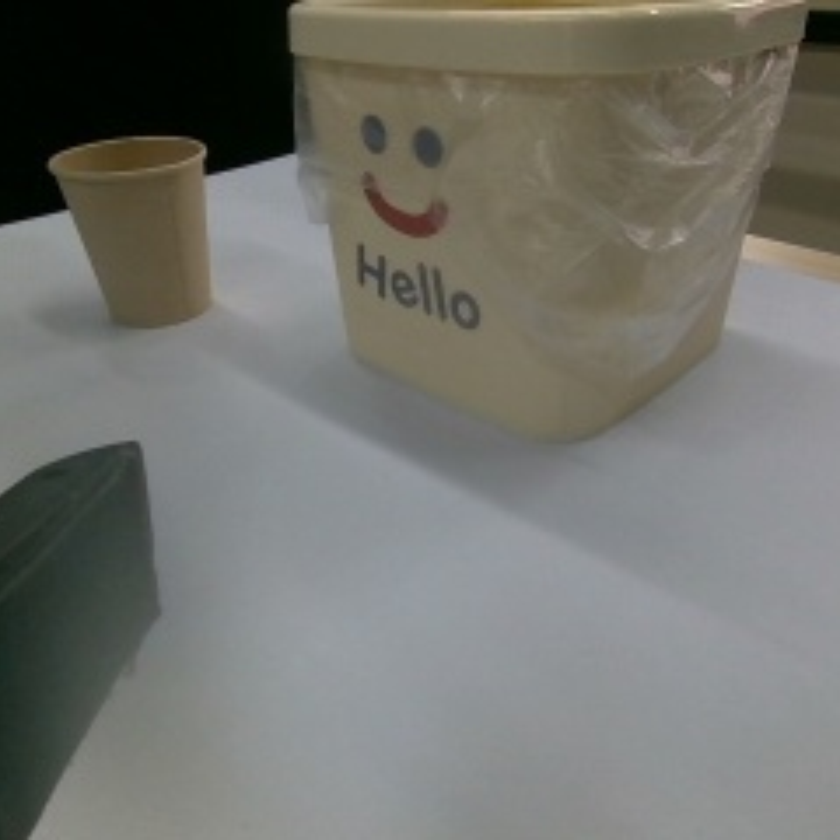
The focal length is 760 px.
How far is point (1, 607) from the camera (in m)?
0.060
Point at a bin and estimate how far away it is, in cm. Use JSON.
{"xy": [523, 264], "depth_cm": 25.5}
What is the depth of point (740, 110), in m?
0.257
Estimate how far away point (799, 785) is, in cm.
17.2
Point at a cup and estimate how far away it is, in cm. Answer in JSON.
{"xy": [134, 229], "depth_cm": 35.7}
